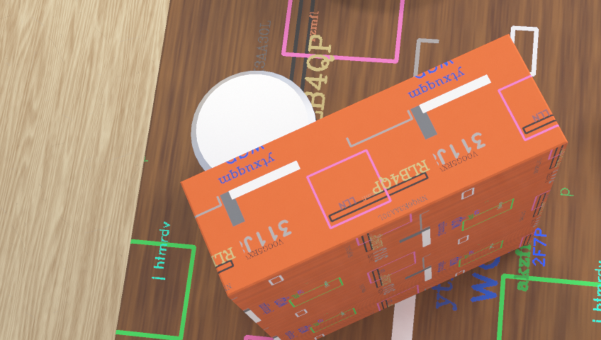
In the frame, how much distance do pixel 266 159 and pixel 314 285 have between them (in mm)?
79

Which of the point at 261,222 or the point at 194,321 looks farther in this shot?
the point at 194,321

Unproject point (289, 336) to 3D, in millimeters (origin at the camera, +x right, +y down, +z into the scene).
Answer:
(-7, 100, 657)

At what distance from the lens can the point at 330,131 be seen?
0.521 metres

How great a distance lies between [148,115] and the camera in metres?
1.446

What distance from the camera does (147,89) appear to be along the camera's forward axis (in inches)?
57.34

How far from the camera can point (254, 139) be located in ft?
2.080

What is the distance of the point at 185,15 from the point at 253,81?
0.528 feet

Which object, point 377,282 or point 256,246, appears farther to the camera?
point 377,282

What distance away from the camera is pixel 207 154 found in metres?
0.635

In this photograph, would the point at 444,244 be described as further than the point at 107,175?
No

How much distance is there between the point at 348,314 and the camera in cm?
67.1

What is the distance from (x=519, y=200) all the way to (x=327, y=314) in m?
0.138

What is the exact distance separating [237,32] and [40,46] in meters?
0.786

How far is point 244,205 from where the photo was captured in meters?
0.515

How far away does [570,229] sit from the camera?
0.708 m

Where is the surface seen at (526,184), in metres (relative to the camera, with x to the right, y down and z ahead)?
(0.113, 0.007, 0.549)
